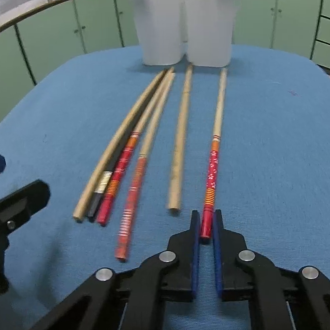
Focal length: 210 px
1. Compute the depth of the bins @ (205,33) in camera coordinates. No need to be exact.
0.23 metres
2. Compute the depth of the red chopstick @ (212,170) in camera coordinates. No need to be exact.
0.15 metres
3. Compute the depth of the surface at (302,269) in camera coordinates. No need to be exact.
0.06 metres
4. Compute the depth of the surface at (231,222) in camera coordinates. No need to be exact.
0.12 metres
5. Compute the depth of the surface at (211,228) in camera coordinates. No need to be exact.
0.12 metres
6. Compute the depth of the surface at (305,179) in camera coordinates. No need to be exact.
0.13 metres
